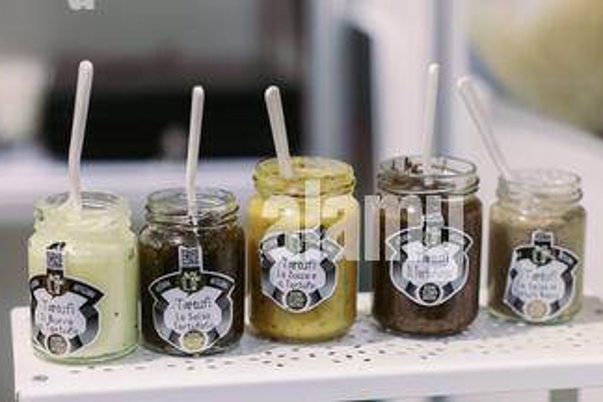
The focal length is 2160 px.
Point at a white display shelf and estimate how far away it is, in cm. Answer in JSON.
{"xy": [347, 376], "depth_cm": 119.5}
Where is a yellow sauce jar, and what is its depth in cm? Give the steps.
Position in the image: (304, 250)
Endpoints: (300, 341), (306, 157)
Size in pixels = sqrt((306 - 300)^2 + (341 - 157)^2) = 184 px
Real size: about 10.4 cm
Depth = focal length * real size / size in pixels = 2160 * 10.4 / 184 = 122.1 cm
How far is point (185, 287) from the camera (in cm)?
119.8
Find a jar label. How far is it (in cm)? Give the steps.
Position in the image: (62, 309)
Endpoints: (53, 244), (69, 356)
Size in pixels = sqrt((69 - 53)^2 + (356 - 244)^2) = 113 px
Real size: about 6.2 cm
Depth = focal length * real size / size in pixels = 2160 * 6.2 / 113 = 118.5 cm
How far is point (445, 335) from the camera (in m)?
1.257
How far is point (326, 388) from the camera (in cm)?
119.4
